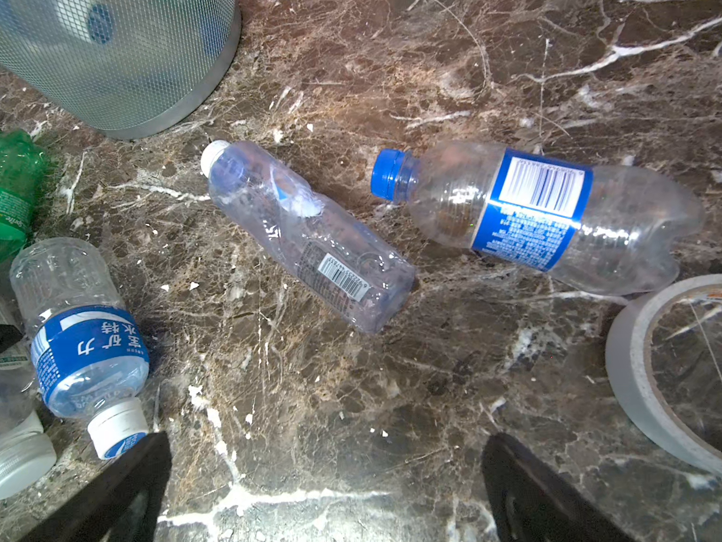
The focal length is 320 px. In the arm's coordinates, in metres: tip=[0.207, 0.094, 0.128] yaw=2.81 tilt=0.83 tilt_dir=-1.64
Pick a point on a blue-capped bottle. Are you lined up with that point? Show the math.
Blue-capped bottle: pixel (536, 212)
Where the gripper would land if lowered straight down: (372, 414)
Error right in the image ≈ 0.095 m
Error up in the image ≈ 0.093 m
Image right, in the arm's axes = (cos(yaw), sin(yaw)) = (cos(2.81), sin(2.81)) = (-0.946, 0.326)
Image up, in the arm's axes = (-sin(yaw), cos(yaw)) = (-0.326, -0.946)
Move = error right · image right + error up · image up = 0.095 · (-0.946, 0.326) + 0.093 · (-0.326, -0.946) = (-0.120, -0.057) m
Goal = tip + move = (0.207, 0.094) + (-0.120, -0.057) = (0.087, 0.037) m
Length of the move = √((-0.120)² + (-0.057)²) = 0.133 m
Lined up (within 0.02 m)? 0.133 ≥ 0.02, so no
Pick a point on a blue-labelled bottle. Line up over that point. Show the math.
Blue-labelled bottle: pixel (82, 329)
Where the gripper would land if lowered straight down: (372, 414)
Error right in the image ≈ -0.184 m
Error up in the image ≈ 0.052 m
Image right, in the arm's axes = (cos(yaw), sin(yaw)) = (cos(2.81), sin(2.81)) = (-0.946, 0.326)
Image up, in the arm's axes = (-sin(yaw), cos(yaw)) = (-0.326, -0.946)
Move = error right · image right + error up · image up = -0.184 · (-0.946, 0.326) + 0.052 · (-0.326, -0.946) = (0.157, -0.109) m
Goal = tip + move = (0.207, 0.094) + (0.157, -0.109) = (0.364, -0.015) m
Length of the move = √(0.157² + (-0.109)²) = 0.191 m
Lined up before the move (within 0.02 m)? 0.191 ≥ 0.02, so no
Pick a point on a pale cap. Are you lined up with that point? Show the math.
Pale cap: pixel (10, 459)
Where the gripper would land if lowered straight down: (372, 414)
Error right in the image ≈ -0.248 m
Error up in the image ≈ -0.025 m
Image right, in the arm's axes = (cos(yaw), sin(yaw)) = (cos(2.81), sin(2.81)) = (-0.946, 0.326)
Image up, in the arm's axes = (-sin(yaw), cos(yaw)) = (-0.326, -0.946)
Move = error right · image right + error up · image up = -0.248 · (-0.946, 0.326) + (-0.025) · (-0.326, -0.946) = (0.243, -0.057) m
Goal = tip + move = (0.207, 0.094) + (0.243, -0.057) = (0.450, 0.037) m
Length of the move = √(0.243² + (-0.057)²) = 0.250 m
Lined up (within 0.02 m)? 0.250 ≥ 0.02, so no
